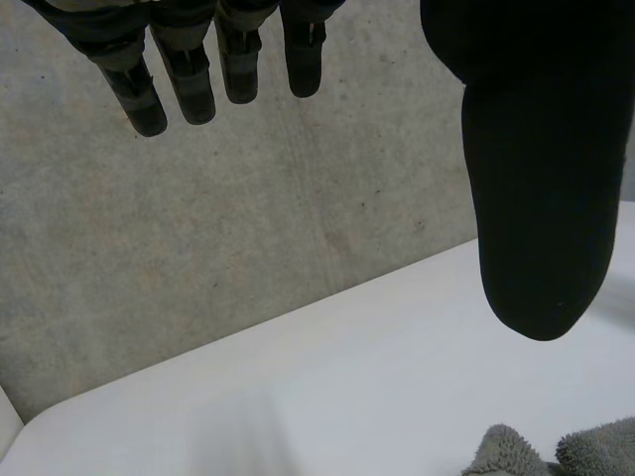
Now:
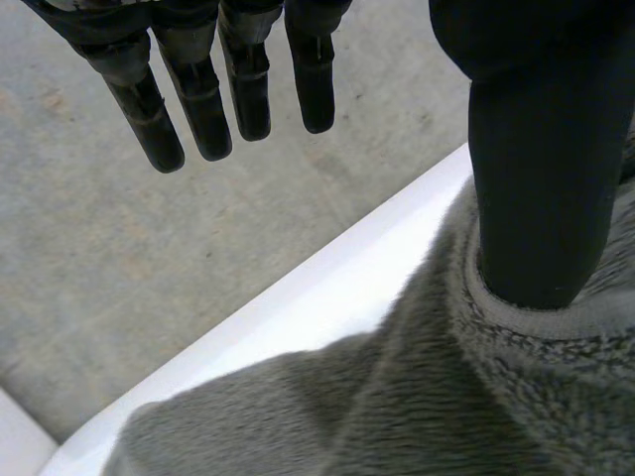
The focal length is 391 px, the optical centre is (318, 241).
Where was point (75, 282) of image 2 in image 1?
[88, 278]
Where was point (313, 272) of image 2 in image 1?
[300, 326]
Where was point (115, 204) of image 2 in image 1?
[148, 221]
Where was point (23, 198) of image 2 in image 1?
[65, 192]
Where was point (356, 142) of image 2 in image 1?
[363, 227]
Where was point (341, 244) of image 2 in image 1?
[328, 308]
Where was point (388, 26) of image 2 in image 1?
[417, 144]
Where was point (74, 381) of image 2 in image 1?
[55, 365]
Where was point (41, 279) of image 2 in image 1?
[56, 267]
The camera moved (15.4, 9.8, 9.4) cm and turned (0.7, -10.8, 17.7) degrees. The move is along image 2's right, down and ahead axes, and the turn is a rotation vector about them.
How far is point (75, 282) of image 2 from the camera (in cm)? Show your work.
Match in image 1: (88, 278)
Lens distortion: small
Without the rotation = (88, 278) rotated by (-0.7, 10.8, -17.7) degrees = (197, 332)
Disparity in x = 197 - 75 = 122 px
Pixels from centre = 197 - 318 = -121 px
Depth = (focal length × move right - pixels from centre × move ahead) / disparity = (391 × 15.4 - (-121) × 9.4) / 122 = (6021.4 - (-1137.4)) / 122 = 7158.8 / 122 = 58.7 cm
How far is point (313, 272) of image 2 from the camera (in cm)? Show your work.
Match in image 1: (300, 326)
Lens distortion: small
Without the rotation = (300, 326) rotated by (-0.7, 10.8, -17.7) degrees = (401, 322)
Disparity in x = 401 - 313 = 88 px
Pixels from centre = 401 - 318 = 83 px
Depth = (focal length × move right - pixels from centre × move ahead) / disparity = (391 × 15.4 - 83 × 9.4) / 88 = (6021.4 - 780.2) / 88 = 5241.2 / 88 = 59.6 cm
